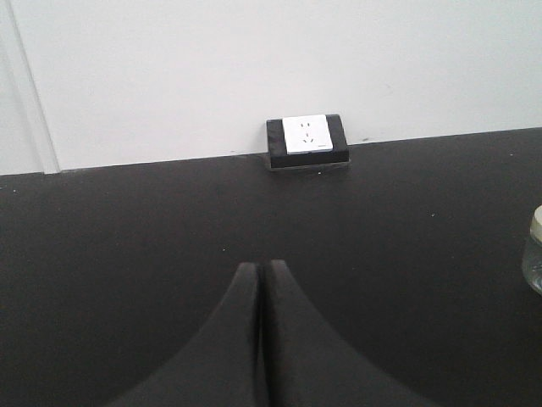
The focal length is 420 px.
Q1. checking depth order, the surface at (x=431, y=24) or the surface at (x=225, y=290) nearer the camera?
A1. The surface at (x=225, y=290)

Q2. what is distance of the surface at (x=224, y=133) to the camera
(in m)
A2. 0.838 m

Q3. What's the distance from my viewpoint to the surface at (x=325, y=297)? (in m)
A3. 0.447 m

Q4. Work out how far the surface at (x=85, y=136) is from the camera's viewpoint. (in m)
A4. 0.818 m

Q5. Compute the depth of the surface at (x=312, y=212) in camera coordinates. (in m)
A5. 0.614 m

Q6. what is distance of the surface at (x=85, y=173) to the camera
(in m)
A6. 0.814 m

